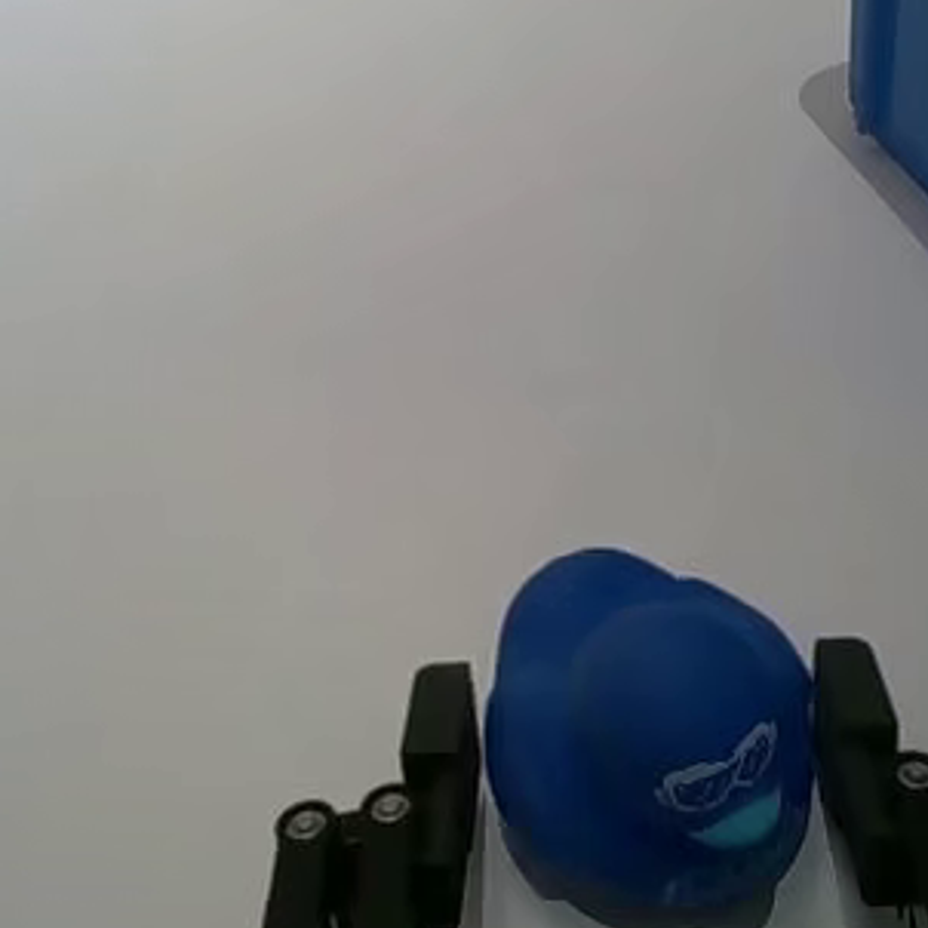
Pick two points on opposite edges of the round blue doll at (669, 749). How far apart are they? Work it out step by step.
Real size ≈ 4.4 cm
Opposite edges: (487, 715), (813, 777)
Size in pixels = √((813 − 487)² + (777 − 715)²) = 332 px
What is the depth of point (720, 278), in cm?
25.2
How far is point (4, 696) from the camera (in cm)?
19.2
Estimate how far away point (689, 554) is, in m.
0.205
